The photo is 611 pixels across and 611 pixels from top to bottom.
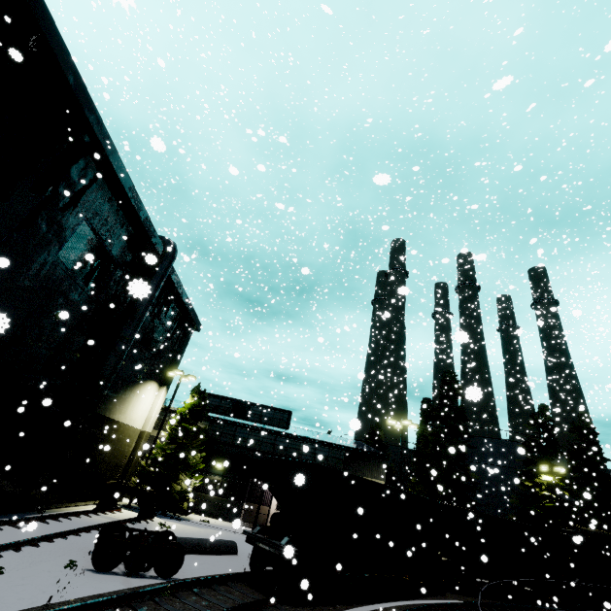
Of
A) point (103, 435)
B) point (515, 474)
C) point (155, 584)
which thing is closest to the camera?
point (155, 584)

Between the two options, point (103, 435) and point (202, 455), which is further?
point (202, 455)

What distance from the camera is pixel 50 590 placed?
810 cm

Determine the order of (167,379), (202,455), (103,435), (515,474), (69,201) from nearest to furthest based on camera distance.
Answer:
(69,201), (103,435), (202,455), (167,379), (515,474)

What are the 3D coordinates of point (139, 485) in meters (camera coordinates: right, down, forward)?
(-12.18, 13.14, 22.74)

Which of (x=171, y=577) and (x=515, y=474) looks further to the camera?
(x=515, y=474)

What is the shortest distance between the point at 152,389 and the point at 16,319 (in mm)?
14826

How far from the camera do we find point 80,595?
26.8ft

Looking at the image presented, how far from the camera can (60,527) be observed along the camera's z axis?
43.6 feet

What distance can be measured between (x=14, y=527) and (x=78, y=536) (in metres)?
2.24

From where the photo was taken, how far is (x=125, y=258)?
19.2m

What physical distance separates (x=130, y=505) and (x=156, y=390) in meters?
8.44

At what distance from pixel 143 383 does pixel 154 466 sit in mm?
6411

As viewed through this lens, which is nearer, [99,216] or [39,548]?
[39,548]

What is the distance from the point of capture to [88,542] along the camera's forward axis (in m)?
12.5

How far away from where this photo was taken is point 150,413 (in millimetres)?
26465

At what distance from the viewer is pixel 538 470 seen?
3172 centimetres

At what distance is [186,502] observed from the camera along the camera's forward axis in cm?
2440

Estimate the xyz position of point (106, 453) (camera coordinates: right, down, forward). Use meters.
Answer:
(-13.82, 10.22, 21.51)

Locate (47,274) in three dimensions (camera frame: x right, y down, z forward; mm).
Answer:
(-11670, -1399, 13961)

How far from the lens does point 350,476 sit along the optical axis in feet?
46.0

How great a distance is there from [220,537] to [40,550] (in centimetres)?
1154

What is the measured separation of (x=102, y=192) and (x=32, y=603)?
16244mm
